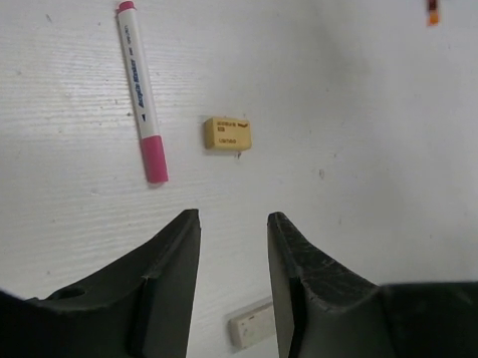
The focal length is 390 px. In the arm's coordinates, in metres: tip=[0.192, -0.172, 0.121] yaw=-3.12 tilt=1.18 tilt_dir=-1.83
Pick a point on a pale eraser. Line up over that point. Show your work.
Pale eraser: at (252, 324)
Spot straight below the gripper: (131, 234)
Offset right in the image ≈ 0.091 m
Offset up in the image ≈ -0.062 m
Image right, in the arm's axes = (cos(yaw), sin(yaw)) = (cos(-3.12), sin(-3.12)) = (-1.000, -0.022)
Image up, in the arm's axes = (-sin(yaw), cos(yaw)) = (0.022, -1.000)
Move = offset right × image right + offset up × image up = 0.091 × (-1.000, -0.022) + (-0.062) × (0.022, -1.000) = (-0.092, 0.060) m
Goal = tip + move = (0.192, -0.172) + (-0.092, 0.060) = (0.100, -0.112) m
Distance to move = √((-0.092)² + 0.060²) = 0.110 m
Lined up before the move (within 0.02 m)? 0.110 ≥ 0.02, so no
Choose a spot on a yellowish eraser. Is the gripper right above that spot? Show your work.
Yellowish eraser: at (227, 133)
Spot straight below the gripper: (131, 234)
Offset right in the image ≈ 0.062 m
Offset up in the image ≈ 0.073 m
Image right, in the arm's axes = (cos(yaw), sin(yaw)) = (cos(-3.12), sin(-3.12)) = (-1.000, -0.022)
Image up, in the arm's axes = (-sin(yaw), cos(yaw)) = (0.022, -1.000)
Move = offset right × image right + offset up × image up = 0.062 × (-1.000, -0.022) + 0.073 × (0.022, -1.000) = (-0.060, -0.074) m
Goal = tip + move = (0.192, -0.172) + (-0.060, -0.074) = (0.132, -0.246) m
Distance to move = √((-0.060)² + (-0.074)²) = 0.095 m
Lined up (within 0.02 m)? 0.095 ≥ 0.02, so no
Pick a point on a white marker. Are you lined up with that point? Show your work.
White marker: at (142, 90)
Spot straight below the gripper: (131, 234)
Offset right in the image ≈ -0.002 m
Offset up in the image ≈ 0.092 m
Image right, in the arm's axes = (cos(yaw), sin(yaw)) = (cos(-3.12), sin(-3.12)) = (-1.000, -0.022)
Image up, in the arm's axes = (-sin(yaw), cos(yaw)) = (0.022, -1.000)
Move = offset right × image right + offset up × image up = -0.002 × (-1.000, -0.022) + 0.092 × (0.022, -1.000) = (0.004, -0.092) m
Goal = tip + move = (0.192, -0.172) + (0.004, -0.092) = (0.196, -0.264) m
Distance to move = √(0.004² + (-0.092)²) = 0.092 m
Lined up (within 0.02 m)? 0.092 ≥ 0.02, so no
